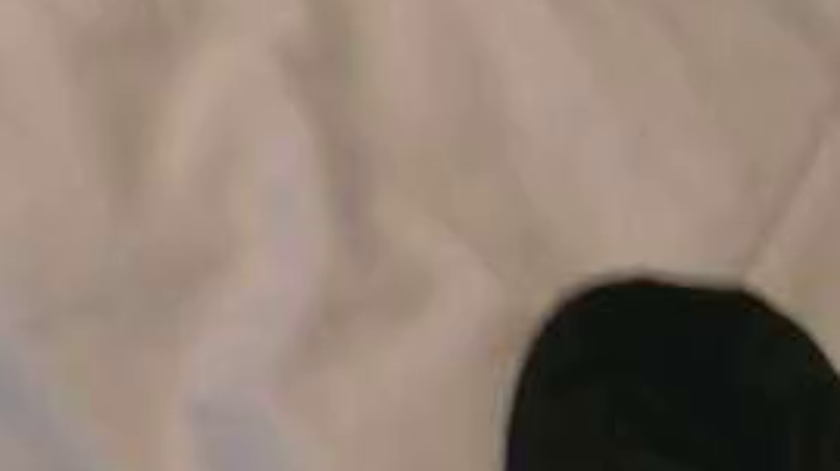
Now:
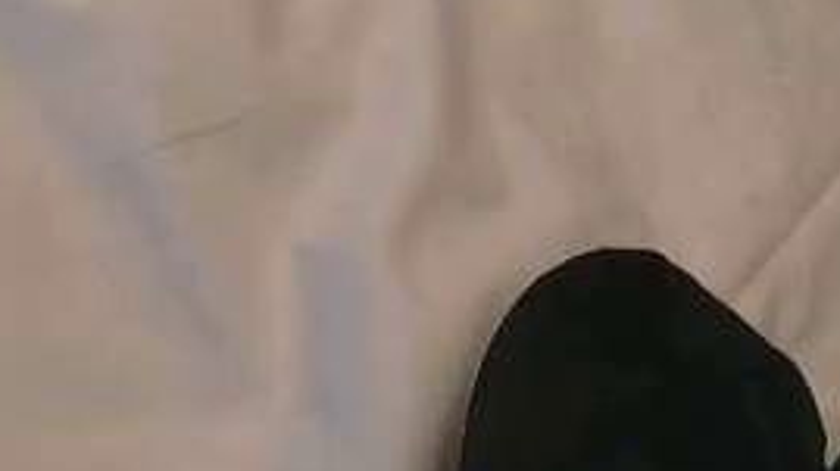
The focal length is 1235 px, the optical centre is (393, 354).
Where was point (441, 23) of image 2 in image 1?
[323, 141]
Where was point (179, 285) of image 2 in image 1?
out of view
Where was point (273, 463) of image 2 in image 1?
out of view
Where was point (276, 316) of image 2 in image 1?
out of view
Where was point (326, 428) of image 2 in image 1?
out of view
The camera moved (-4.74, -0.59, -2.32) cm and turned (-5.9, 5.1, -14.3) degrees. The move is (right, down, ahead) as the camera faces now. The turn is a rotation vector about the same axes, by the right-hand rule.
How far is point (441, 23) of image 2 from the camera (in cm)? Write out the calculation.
Same point in image 1: (323, 141)
Lens distortion: small
With the camera's turn undone = (323, 141) rotated by (5.9, -5.1, 14.3) degrees = (283, -19)
Disparity in x = 283 − 441 = -158 px
Pixels from centre = 283 − 393 = -110 px
Depth = (focal length × move right − pixels from centre × move ahead) / disparity = (1235 × (-4.74) − (-110) × (-2.32)) / (-158) = (-5853.9 − 255.2) / (-158) = -6109.1 / (-158) = 38.7 cm
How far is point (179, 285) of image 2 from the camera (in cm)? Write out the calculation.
Same point in image 1: out of view, so can't triangulate
Depth by eye ≈ 28.7 cm
